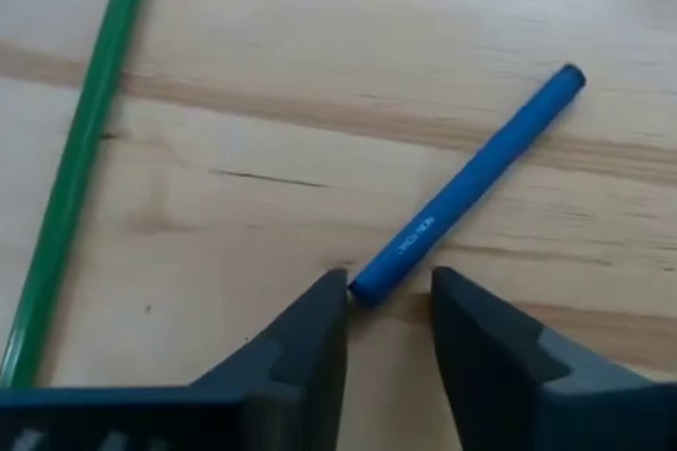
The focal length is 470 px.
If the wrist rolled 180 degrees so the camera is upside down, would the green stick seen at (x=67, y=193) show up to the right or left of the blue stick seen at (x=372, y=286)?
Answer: Right
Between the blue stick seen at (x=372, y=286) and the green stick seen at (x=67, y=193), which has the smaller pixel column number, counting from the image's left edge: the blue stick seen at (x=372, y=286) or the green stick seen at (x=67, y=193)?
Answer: The green stick
